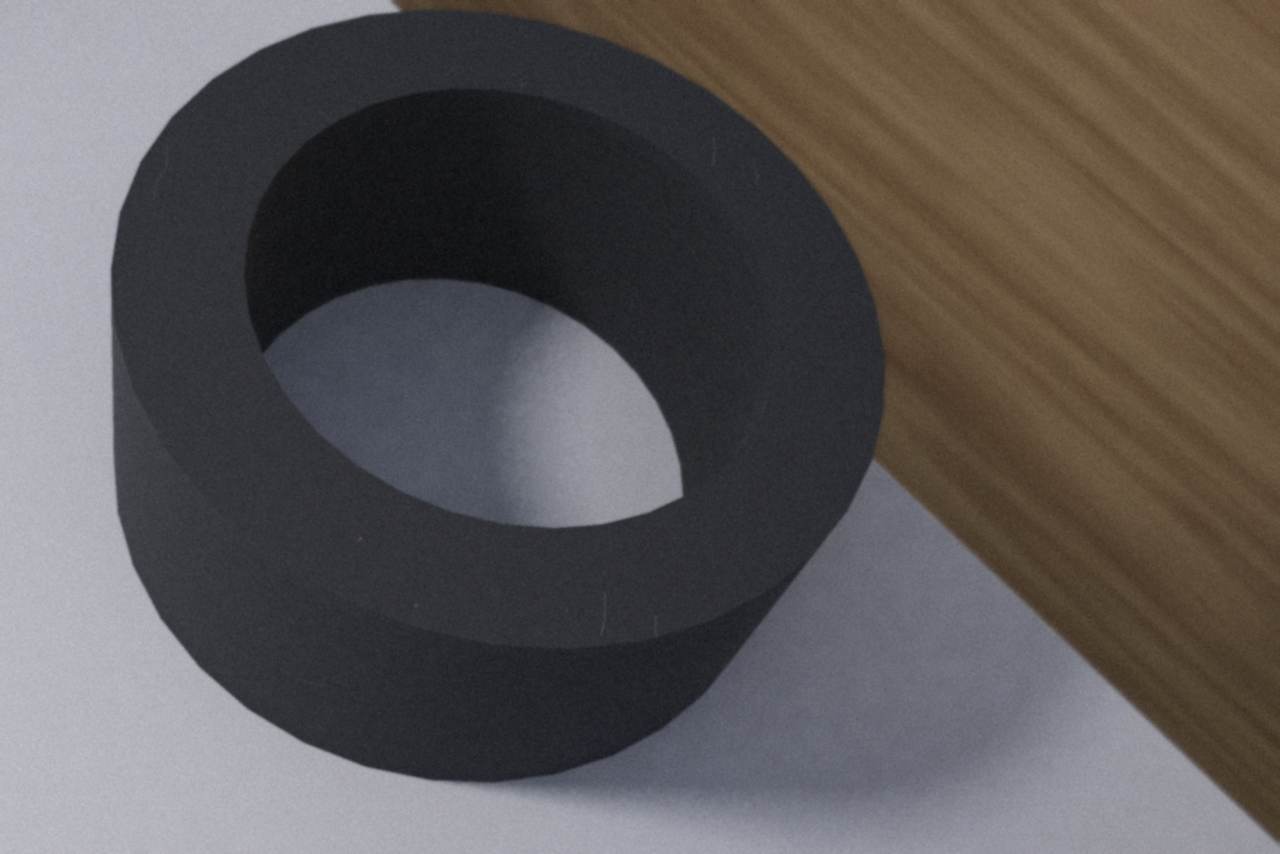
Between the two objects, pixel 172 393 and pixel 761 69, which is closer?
pixel 172 393

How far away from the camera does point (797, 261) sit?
23.4cm

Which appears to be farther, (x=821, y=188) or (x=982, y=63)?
(x=821, y=188)

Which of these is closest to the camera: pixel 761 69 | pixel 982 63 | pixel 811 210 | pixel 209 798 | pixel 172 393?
pixel 172 393

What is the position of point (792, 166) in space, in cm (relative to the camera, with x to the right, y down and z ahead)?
(2.4, -4.1, 24.5)

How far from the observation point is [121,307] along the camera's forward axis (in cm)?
19.8

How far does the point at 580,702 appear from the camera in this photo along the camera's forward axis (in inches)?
8.13

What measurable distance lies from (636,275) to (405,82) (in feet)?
0.17

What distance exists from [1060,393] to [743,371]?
471 millimetres

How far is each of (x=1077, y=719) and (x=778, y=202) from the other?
0.334ft

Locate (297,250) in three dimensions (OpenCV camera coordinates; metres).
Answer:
(-0.054, -0.028, 0.243)

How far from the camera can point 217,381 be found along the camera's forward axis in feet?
0.64

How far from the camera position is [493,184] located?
0.25 meters

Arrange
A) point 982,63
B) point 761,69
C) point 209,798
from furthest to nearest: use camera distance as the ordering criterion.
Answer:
point 761,69
point 982,63
point 209,798

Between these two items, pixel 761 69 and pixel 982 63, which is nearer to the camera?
pixel 982 63

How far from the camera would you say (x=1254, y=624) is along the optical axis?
67.0 centimetres

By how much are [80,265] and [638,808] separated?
12.7cm

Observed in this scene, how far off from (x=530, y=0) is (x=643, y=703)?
0.63 meters

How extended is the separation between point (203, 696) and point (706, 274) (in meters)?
0.10

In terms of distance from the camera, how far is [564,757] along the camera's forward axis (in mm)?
225

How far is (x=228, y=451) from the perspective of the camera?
0.19 meters

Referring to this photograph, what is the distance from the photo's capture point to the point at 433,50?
0.778 ft

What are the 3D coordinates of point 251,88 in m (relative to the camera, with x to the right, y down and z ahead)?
(-0.056, -0.049, 0.223)
